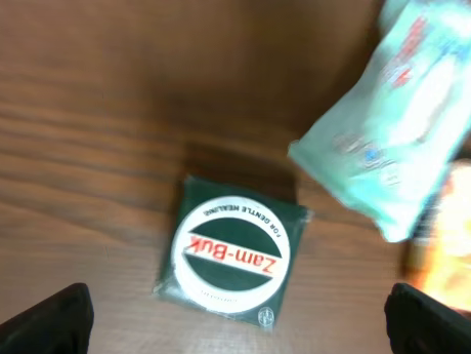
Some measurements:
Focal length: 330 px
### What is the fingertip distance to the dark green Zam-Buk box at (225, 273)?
66 mm away.

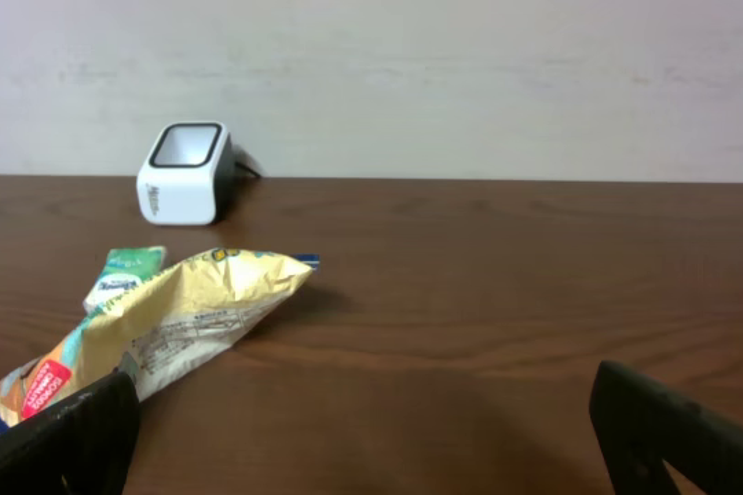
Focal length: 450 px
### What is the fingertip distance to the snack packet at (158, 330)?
225 mm away.

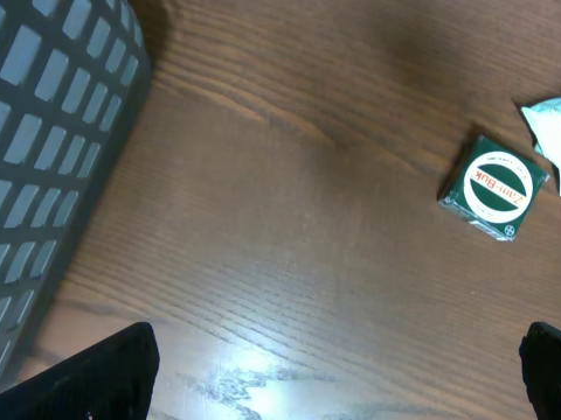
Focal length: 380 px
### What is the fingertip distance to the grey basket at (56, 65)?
206 mm away.

